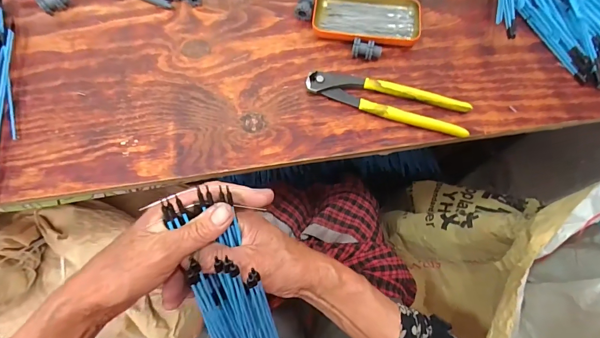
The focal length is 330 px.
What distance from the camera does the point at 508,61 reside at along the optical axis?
17.28 inches

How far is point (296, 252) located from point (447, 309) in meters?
0.69

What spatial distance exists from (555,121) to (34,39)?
27.66 inches

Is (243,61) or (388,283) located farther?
(388,283)

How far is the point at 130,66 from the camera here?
1.469 feet

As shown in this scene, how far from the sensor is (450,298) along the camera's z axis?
2.603 feet

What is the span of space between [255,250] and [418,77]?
1.004 feet

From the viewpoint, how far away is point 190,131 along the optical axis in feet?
1.33

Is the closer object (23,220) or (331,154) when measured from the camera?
(331,154)

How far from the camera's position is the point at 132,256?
249 millimetres

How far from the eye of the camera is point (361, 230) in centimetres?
57.1

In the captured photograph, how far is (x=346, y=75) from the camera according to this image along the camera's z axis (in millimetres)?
421

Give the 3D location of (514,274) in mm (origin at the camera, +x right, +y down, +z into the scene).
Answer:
(290, 142, 434)

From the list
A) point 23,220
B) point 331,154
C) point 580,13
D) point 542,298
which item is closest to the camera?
point 331,154

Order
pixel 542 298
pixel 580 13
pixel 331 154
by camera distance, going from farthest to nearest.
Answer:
pixel 542 298, pixel 580 13, pixel 331 154

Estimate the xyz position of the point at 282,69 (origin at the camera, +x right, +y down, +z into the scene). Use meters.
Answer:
(-0.022, -0.132, 0.436)

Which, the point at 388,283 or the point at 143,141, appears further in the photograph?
the point at 388,283

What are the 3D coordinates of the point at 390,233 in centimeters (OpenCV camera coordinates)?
(23.1, 16.2, 83.4)

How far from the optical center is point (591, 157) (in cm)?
80.2

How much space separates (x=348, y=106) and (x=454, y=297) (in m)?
0.62

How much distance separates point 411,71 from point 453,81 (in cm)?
5.7

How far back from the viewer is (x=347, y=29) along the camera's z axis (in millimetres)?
455

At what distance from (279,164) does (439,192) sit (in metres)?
0.60
